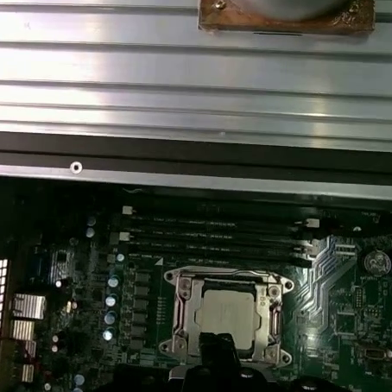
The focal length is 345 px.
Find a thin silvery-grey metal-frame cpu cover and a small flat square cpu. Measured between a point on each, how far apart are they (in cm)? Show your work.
Thin silvery-grey metal-frame cpu cover: at (186, 318), depth: about 26.6 cm
Small flat square cpu: at (229, 310), depth: about 26.3 cm
Gap across the image: about 3.4 cm
Depth gap = 26.6 - 26.3 = 0.3 cm
Total distance = sqrt(gap across the image^2 + depth gap^2) = sqrt(3.4^2 + 0.3^2) = 3.4 cm
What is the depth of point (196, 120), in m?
0.32
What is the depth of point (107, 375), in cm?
26.9
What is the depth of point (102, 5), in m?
0.33
